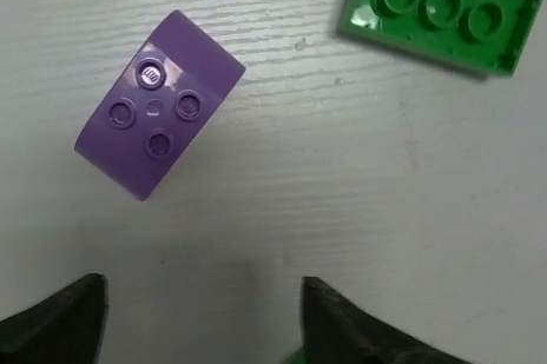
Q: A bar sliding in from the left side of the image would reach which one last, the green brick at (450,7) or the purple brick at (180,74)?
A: The green brick
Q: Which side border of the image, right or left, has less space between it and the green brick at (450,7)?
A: Right
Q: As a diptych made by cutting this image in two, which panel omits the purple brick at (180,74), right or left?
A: Right
